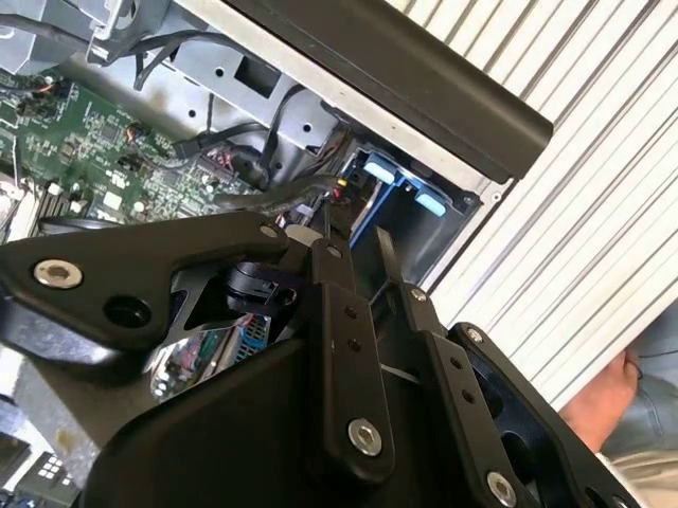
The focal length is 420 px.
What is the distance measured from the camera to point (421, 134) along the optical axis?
0.194 meters

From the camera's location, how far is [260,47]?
0.594ft

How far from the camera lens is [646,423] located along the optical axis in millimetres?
631

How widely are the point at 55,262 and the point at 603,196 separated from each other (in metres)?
0.421

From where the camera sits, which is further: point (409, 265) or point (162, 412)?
point (409, 265)

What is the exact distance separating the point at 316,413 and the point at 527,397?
5.7 centimetres

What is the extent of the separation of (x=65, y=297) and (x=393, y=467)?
56 mm

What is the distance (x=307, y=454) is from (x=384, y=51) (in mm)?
167

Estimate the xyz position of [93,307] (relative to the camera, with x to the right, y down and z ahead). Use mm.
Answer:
(-38, 8, 64)

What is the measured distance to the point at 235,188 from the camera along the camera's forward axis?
35.6 cm

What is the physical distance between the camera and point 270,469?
0.061 metres

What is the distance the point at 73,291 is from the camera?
6.5cm

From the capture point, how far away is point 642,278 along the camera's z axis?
0.403 m

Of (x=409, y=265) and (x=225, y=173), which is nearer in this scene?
(x=409, y=265)

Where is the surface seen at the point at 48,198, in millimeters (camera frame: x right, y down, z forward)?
(-248, -47, 355)

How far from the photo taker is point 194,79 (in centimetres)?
25.2

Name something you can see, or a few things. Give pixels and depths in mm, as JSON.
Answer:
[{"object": "motherboard", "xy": [107, 159], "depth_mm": 348}]

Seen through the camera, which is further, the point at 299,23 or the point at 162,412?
the point at 299,23
